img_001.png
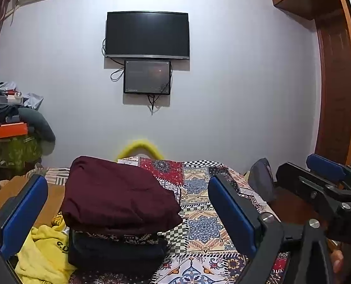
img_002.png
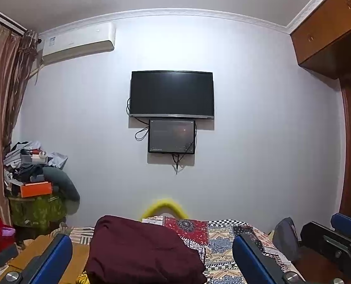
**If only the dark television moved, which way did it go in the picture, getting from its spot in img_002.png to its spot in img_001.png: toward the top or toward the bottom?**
Toward the top

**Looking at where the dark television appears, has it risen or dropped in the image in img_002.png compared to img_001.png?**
Dropped

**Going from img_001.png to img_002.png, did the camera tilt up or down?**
Up

